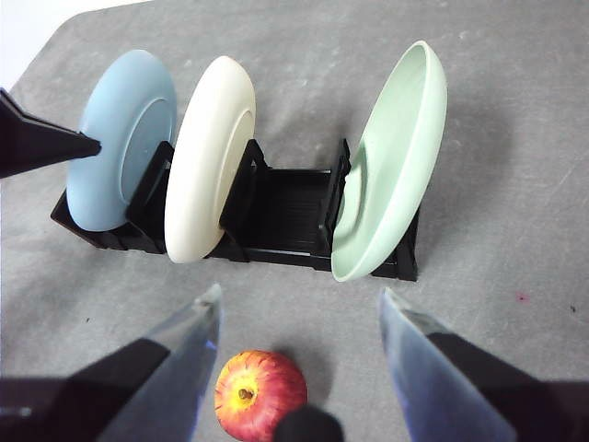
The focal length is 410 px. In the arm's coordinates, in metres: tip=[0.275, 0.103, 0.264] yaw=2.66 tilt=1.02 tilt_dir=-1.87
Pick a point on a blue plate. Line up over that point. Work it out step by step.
Blue plate: at (124, 138)
Going straight down, the gripper lands at: (387, 431)
Offset right in the picture: about -0.201 m
Offset up in the picture: about 0.232 m
Picture right, in the arm's axes = (cos(yaw), sin(yaw)) = (cos(2.66), sin(2.66)) = (-0.886, 0.463)
Picture up, in the arm's axes = (-sin(yaw), cos(yaw)) = (-0.463, -0.886)
Move = offset right * picture right + offset up * picture up = -0.201 * (-0.886, 0.463) + 0.232 * (-0.463, -0.886) = (0.071, -0.299) m
Target = tip + move = (0.275, 0.103) + (0.071, -0.299) = (0.346, -0.196) m
Distance to move = sqrt(0.071^2 + (-0.299)^2) = 0.307 m
Lined up before moving (within 0.02 m)? 0.307 >= 0.02, so no
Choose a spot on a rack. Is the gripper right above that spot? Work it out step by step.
Rack: at (286, 216)
Going straight down, the gripper lands at: (387, 431)
Offset right in the picture: about -0.084 m
Offset up in the picture: about 0.215 m
Picture right, in the arm's axes = (cos(yaw), sin(yaw)) = (cos(2.66), sin(2.66)) = (-0.886, 0.463)
Picture up, in the arm's axes = (-sin(yaw), cos(yaw)) = (-0.463, -0.886)
Move = offset right * picture right + offset up * picture up = -0.084 * (-0.886, 0.463) + 0.215 * (-0.463, -0.886) = (-0.025, -0.229) m
Target = tip + move = (0.275, 0.103) + (-0.025, -0.229) = (0.250, -0.126) m
Distance to move = sqrt((-0.025)^2 + (-0.229)^2) = 0.230 m
Lined up (within 0.02 m)? 0.230 >= 0.02, so no
